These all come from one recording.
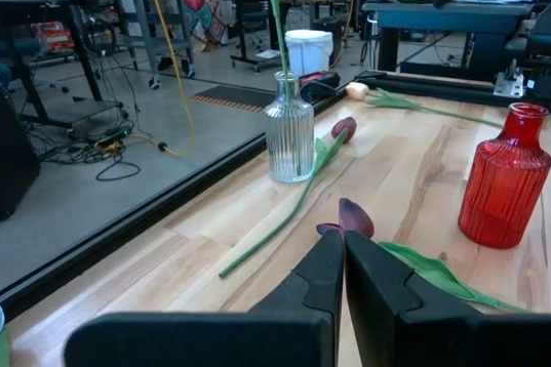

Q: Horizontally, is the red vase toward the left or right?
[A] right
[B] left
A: [A]
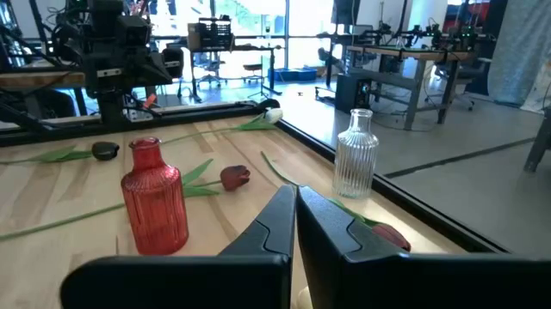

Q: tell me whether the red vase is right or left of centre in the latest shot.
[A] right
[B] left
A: [B]
